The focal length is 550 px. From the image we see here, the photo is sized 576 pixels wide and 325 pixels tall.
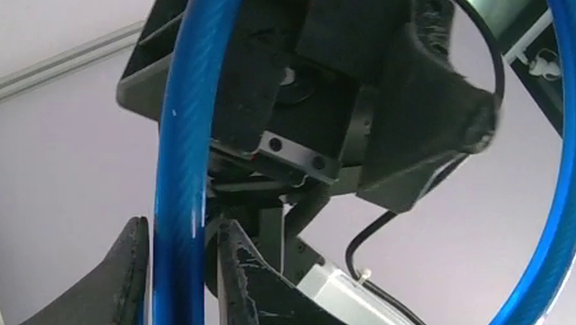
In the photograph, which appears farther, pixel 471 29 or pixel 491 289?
pixel 471 29

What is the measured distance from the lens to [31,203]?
32.74 inches

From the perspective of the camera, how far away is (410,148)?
0.613 feet

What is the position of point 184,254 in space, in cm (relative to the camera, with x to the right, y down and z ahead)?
(-2.1, 1.9, 10.9)

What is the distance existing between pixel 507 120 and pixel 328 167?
0.83 m

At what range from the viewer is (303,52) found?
23.7cm

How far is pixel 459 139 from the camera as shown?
16.2 centimetres

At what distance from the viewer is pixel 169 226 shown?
114 millimetres

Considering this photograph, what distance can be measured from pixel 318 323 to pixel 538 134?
99.5 cm

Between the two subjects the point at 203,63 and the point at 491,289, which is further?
the point at 491,289

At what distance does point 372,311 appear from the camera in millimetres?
365

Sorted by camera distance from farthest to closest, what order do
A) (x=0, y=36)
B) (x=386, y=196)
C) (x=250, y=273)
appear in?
(x=0, y=36), (x=386, y=196), (x=250, y=273)

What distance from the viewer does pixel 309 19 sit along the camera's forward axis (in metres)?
0.24

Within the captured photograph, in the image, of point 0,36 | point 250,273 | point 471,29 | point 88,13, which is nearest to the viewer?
point 250,273

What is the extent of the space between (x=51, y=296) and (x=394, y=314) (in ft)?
1.96

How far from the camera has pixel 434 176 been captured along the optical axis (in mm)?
184

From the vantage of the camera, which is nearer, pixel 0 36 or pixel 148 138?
pixel 0 36

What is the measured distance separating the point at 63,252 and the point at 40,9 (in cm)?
37.5

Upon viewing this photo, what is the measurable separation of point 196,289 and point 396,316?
317mm

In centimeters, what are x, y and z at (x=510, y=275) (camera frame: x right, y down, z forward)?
(32.8, 17.2, 89.3)

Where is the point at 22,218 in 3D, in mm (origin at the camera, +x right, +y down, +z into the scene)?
(-425, 91, 821)

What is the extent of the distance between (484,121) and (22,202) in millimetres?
831

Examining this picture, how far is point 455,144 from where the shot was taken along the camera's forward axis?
16.4 cm
